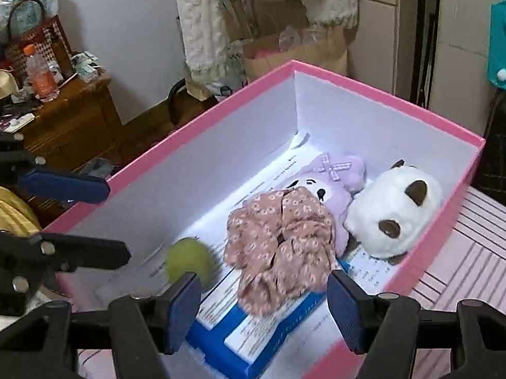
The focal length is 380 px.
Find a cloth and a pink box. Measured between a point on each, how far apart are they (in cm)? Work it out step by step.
Cloth: pixel (281, 238), depth ≈ 29.6 cm
Pink box: pixel (180, 189), depth ≈ 33.7 cm
Offset across the image ≈ 9.5 cm
Depth offset = 33.7 - 29.6 = 4.1 cm
Total distance = √(offset across the image² + depth offset²) = √(9.5² + 4.1²) = 10.3 cm
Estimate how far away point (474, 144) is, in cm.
26.7
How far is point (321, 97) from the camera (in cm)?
37.0
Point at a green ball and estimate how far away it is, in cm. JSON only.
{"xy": [189, 254], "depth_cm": 31.5}
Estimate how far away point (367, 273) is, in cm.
31.8
